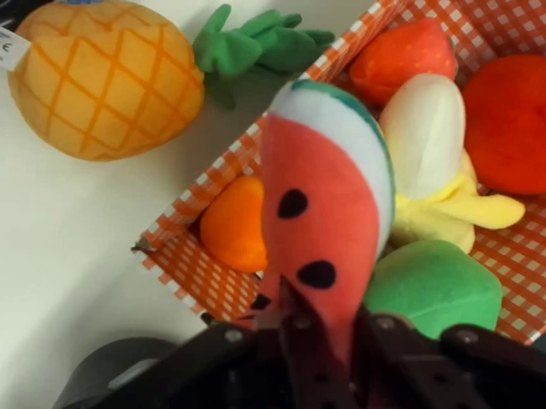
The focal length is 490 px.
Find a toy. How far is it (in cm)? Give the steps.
Pixel: (541, 100)
Edge pixels: (538, 55), (545, 192)
Apparent size = √((545 - 538)² + (192 - 55)²) = 137 px
Actual size ≈ 7.3 cm
Distance = focal length × actual size / apparent size = 490 × 7.3 / 137 = 26.1 cm
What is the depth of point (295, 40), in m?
0.25
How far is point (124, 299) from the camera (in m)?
0.33
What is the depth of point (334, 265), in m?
0.13
